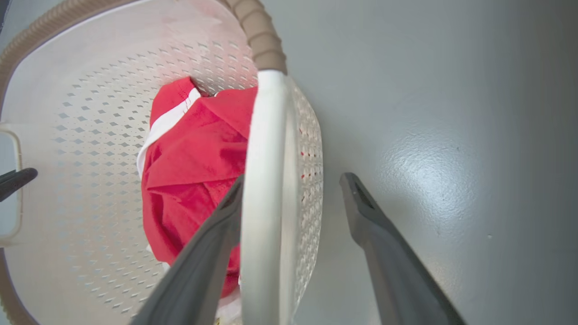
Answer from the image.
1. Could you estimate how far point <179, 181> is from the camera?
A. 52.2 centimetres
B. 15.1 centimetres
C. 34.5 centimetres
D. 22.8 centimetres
B
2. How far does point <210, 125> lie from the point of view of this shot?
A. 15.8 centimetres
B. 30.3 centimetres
A
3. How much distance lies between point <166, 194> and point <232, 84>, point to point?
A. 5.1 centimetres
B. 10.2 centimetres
B
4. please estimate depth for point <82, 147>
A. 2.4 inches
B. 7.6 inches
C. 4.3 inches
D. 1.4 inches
B
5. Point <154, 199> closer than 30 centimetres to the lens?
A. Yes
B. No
A
